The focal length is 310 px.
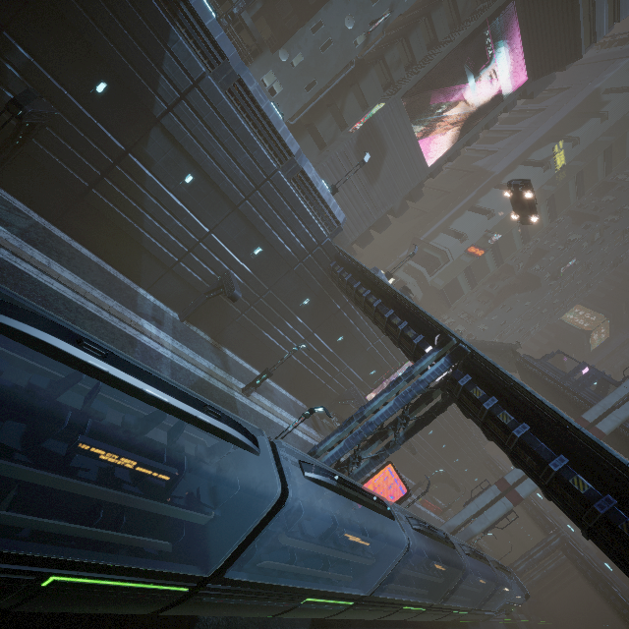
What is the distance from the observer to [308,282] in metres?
25.0

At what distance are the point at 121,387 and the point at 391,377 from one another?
31890 millimetres

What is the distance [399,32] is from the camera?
33094 mm

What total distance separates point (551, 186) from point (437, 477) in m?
52.1

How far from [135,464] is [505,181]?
2683 inches

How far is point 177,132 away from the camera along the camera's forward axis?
17453mm

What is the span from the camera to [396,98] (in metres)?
31.3

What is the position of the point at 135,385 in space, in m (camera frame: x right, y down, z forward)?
(-3.31, 1.32, 5.80)

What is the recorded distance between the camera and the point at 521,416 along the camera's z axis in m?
11.3

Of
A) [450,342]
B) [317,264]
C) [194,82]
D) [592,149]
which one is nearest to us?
[450,342]

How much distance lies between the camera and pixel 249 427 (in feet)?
63.7

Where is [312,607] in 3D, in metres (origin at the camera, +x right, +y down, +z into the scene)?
(-0.09, 10.68, 11.45)

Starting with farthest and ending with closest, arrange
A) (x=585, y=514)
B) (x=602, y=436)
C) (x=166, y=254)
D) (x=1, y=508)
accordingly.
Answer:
(x=602, y=436)
(x=166, y=254)
(x=585, y=514)
(x=1, y=508)

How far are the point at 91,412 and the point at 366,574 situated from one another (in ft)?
41.8

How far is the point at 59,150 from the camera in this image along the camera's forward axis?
52.9ft

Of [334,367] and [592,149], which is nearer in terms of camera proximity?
[334,367]

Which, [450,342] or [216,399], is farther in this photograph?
[216,399]

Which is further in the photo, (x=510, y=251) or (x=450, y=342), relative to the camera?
(x=510, y=251)

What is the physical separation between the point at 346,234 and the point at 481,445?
41150 millimetres

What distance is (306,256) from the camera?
24141 mm

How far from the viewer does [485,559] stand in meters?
21.5

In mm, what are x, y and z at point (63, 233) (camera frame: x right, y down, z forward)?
(-14285, -4612, 17891)

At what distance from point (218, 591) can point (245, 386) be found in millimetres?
14138
